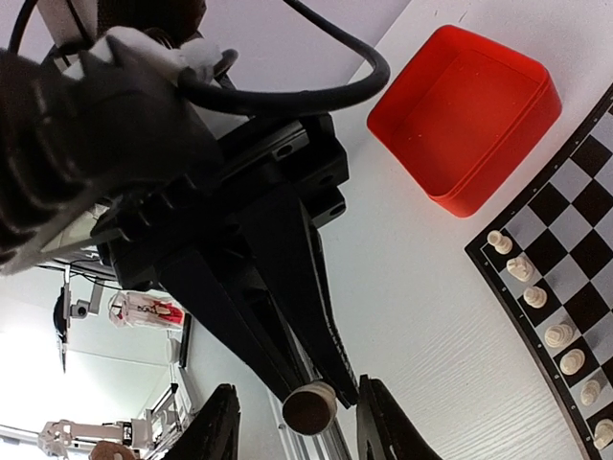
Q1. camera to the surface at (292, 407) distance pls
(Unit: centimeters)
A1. Around 8.9 cm

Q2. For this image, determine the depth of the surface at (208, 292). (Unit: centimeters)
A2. Around 10.1 cm

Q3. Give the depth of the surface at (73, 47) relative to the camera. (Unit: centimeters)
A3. Around 10.9 cm

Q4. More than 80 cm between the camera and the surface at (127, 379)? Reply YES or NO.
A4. YES

